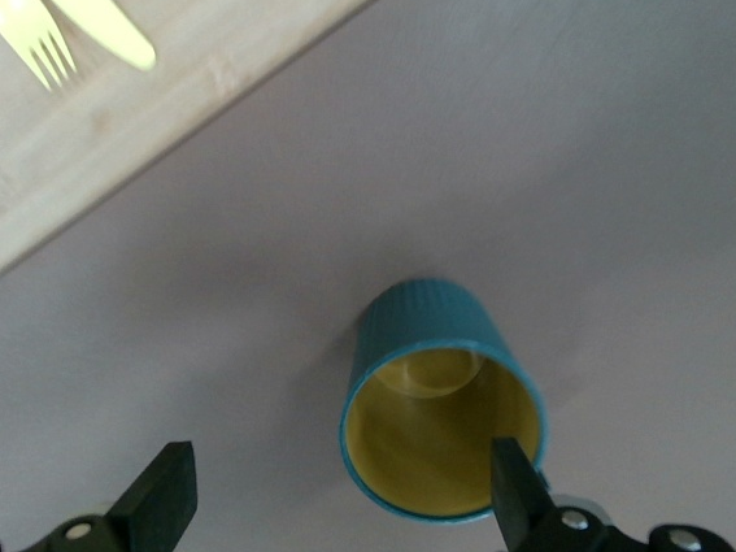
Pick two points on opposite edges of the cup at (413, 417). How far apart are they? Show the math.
Actual span ~ 7.9 cm
Edges: (345, 463), (510, 354)
Apparent span = sqrt((510 - 345)**2 + (463 - 354)**2) = 198 px
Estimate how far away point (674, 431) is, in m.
0.30
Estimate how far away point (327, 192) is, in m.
0.26
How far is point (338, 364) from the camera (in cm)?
28.7
